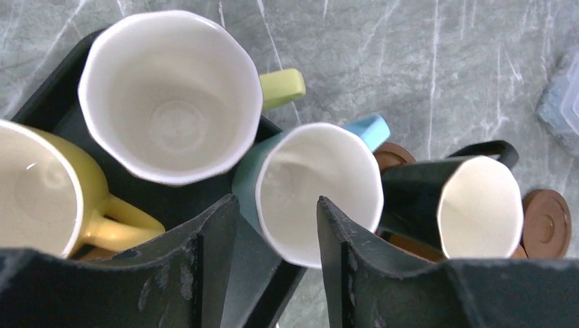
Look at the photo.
Prompt: So which is further, the spot at pixel (341, 105) or the spot at pixel (552, 123)?
Response: The spot at pixel (552, 123).

Prompt: quick q: the spot at pixel (461, 131) under 57 cm from the cam?
Response: Yes.

Prompt: What's the depth to the spot at pixel (330, 97), in centimeters? Roughly is fine.
Response: Around 30 cm.

